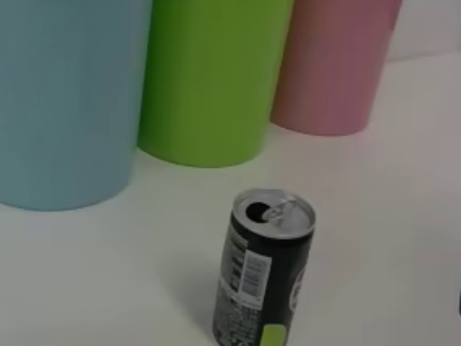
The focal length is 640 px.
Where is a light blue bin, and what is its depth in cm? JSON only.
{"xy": [54, 34], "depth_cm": 46.7}
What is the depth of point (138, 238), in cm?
52.2
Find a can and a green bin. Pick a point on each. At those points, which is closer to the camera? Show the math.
Can: pixel (267, 243), depth ≈ 37.5 cm
Green bin: pixel (222, 5), depth ≈ 56.0 cm
Compare the depths: 37.5 < 56.0
Closer to the camera: can
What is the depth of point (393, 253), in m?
0.547
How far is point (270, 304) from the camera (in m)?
0.393
